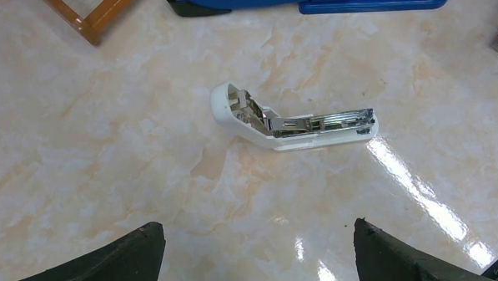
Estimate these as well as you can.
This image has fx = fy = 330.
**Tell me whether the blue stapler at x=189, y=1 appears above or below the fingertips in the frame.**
above

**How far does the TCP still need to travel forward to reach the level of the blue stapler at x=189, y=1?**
274 millimetres

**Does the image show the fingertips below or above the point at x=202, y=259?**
above

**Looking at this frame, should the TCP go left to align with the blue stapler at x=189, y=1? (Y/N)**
Y

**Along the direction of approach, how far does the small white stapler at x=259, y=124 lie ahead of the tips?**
124 millimetres

